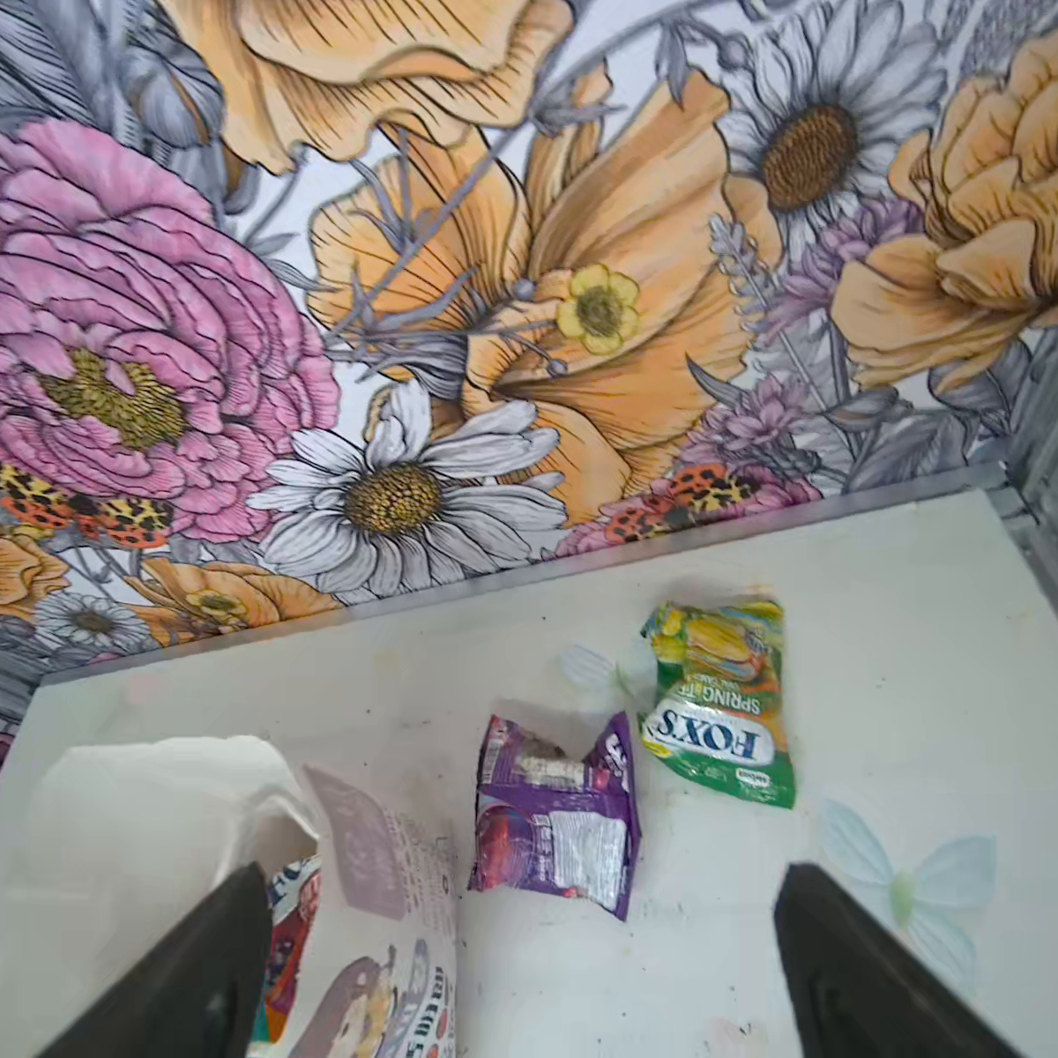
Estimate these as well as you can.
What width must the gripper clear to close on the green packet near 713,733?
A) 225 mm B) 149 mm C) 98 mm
C)

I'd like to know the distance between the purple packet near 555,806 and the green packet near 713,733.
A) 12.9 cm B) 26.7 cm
A)

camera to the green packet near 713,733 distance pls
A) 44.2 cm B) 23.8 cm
A)

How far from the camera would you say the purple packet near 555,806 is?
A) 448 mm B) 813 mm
A)

